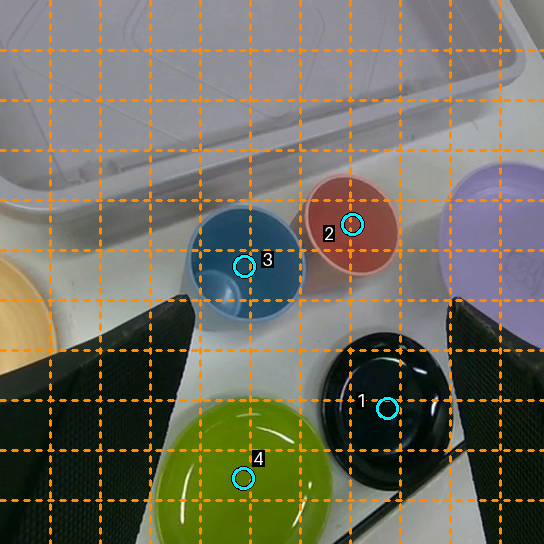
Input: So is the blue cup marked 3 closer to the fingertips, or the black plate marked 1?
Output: the blue cup
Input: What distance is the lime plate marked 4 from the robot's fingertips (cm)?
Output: 33.2 cm
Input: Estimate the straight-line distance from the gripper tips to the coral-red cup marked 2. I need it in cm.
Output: 31.0 cm
